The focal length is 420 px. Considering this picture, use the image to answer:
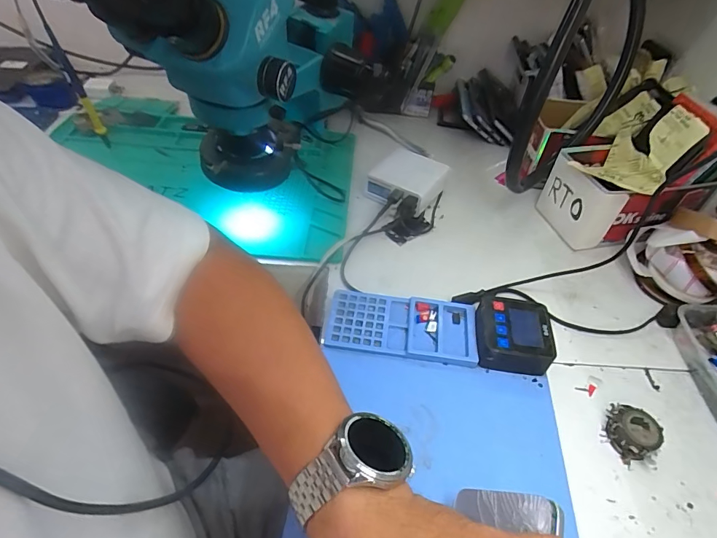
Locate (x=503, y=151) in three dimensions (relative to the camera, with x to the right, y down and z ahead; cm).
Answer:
(24.9, -20.0, 72.3)

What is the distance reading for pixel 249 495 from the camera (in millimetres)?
465

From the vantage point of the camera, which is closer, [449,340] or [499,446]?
[499,446]

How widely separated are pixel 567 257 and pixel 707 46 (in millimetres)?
346

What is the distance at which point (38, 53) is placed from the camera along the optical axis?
777 mm

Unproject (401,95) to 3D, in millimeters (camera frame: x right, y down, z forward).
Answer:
(80, -312, 774)

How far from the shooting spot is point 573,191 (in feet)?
1.737

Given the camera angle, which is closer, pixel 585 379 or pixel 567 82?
pixel 585 379

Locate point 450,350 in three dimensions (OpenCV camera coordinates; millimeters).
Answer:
(91, 80, 408)

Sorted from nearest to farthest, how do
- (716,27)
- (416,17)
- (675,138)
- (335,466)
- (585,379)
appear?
(335,466) → (585,379) → (675,138) → (716,27) → (416,17)

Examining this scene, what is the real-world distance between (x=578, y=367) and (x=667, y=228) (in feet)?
0.677

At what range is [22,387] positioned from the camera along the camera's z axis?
0.691 ft

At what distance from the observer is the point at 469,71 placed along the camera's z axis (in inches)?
31.18

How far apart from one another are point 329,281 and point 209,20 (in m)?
0.272

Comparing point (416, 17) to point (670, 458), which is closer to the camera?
point (670, 458)

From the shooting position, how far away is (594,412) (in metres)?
0.387

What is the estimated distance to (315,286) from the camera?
1.639 feet

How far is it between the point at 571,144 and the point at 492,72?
0.961 feet

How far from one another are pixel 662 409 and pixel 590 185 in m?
0.262

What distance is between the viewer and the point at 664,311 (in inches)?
17.67

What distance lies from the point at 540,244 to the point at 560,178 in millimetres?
89

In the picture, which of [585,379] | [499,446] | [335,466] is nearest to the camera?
[335,466]

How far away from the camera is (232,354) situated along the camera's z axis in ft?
0.941
